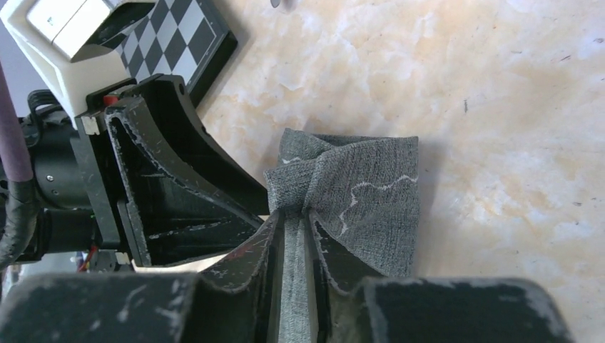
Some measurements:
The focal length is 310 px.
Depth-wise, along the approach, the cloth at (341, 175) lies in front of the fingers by 2 cm.
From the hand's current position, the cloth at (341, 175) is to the right.
